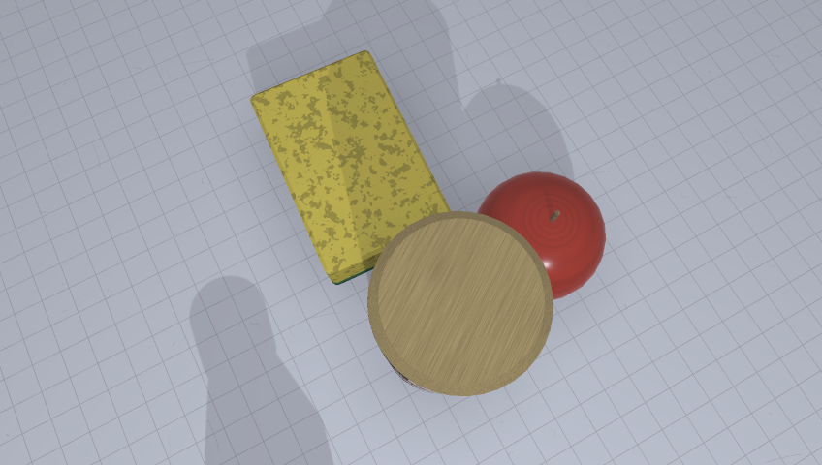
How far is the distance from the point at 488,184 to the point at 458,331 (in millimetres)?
160

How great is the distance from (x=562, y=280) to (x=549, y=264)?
0.46 inches

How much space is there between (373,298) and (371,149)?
0.129 m

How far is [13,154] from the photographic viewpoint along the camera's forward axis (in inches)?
13.44

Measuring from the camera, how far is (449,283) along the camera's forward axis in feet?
0.653

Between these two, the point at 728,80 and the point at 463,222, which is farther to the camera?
the point at 728,80

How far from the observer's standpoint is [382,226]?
29.6 centimetres

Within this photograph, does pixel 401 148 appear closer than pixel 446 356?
No

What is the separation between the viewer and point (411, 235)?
0.203m

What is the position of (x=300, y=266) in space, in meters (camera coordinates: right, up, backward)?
(-0.063, -0.020, -0.324)

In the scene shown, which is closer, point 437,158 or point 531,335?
point 531,335

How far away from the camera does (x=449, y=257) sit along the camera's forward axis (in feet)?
0.661

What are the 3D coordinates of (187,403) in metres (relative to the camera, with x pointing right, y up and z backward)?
(-0.120, -0.092, -0.304)

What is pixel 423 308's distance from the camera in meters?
0.197

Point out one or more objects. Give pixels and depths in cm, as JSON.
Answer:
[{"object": "sponge", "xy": [347, 162], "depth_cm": 30.6}]

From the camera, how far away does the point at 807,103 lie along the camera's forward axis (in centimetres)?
35.5

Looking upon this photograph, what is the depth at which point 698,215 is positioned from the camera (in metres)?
0.335

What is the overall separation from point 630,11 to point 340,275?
25.6 centimetres
